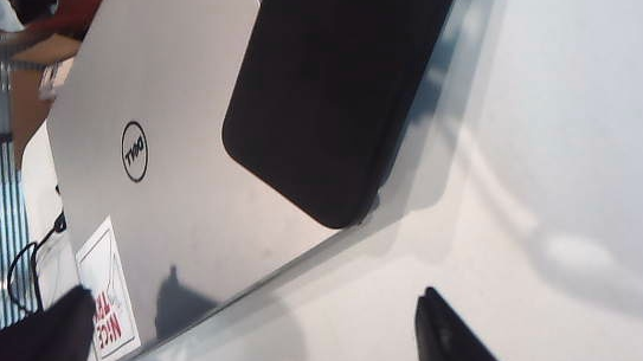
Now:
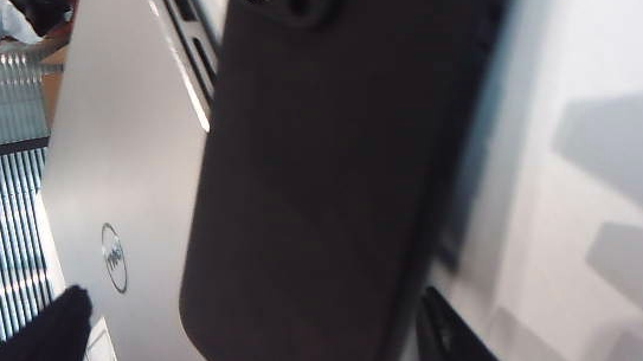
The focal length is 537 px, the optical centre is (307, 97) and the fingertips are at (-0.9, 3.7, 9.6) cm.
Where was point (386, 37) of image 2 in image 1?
out of view
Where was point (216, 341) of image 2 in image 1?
[255, 149]
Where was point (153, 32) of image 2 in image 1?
out of view
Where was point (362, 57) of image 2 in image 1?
out of view
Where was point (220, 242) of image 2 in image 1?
[268, 71]
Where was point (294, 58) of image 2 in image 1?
out of view
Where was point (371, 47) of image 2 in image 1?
out of view
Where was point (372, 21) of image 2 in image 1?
out of view
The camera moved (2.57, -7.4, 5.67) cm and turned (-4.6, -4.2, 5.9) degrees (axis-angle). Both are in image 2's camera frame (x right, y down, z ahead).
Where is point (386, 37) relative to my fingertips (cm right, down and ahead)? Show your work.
In image 1: out of view, so can't triangulate
Depth by eye ≈ 11.9 cm
Right of the camera = (x − centre x) × depth ÷ focal length = (386 − 307) × 11.9 ÷ 537 = 1.8 cm
Down from the camera = (y − centre y) × depth ÷ focal length = (37 − 97) × 11.9 ÷ 537 = -1.3 cm
Offset = (right, down, depth) − fingertips = (1.8, -1.3, 11.9) − (-0.9, 3.7, 9.6) = (2.7, -5.0, 2.3) cm
If I closed now, would that point be between the fingertips? no
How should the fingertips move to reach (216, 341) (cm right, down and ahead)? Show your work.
In image 1: (255, 149)
Lens distortion: small
Corrected for the turn = (255, 149) rotated by (4.6, 4.2, -5.9) degrees = (298, 109)
Parallax in y = 109 − 341 = -232 px
Pixels from centre = 109 − 97 = 12 px
Depth = (focal length × move down − pixels from centre × move ahead) ÷ parallax = (537 × (-7.4) − 12 × 5.67) ÷ (-232) = (-3973.8 − 68.04) ÷ (-232) = -4041.84 ÷ (-232) = 17.4 cm
Right of the camera = (x − centre x) × depth ÷ focal length = (216 − 307) × 17.4 ÷ 537 = -2.9 cm
Down from the camera = (y − centre y) × depth ÷ focal length = (341 − 97) × 17.4 ÷ 537 = 7.9 cm
Offset = (right, down, depth) − fingertips = (-2.9, 7.9, 17.4) − (-0.9, 3.7, 9.6) = (-2.0, 4.2, 7.8) cm
If I closed now, would that point be between the fingertips? no
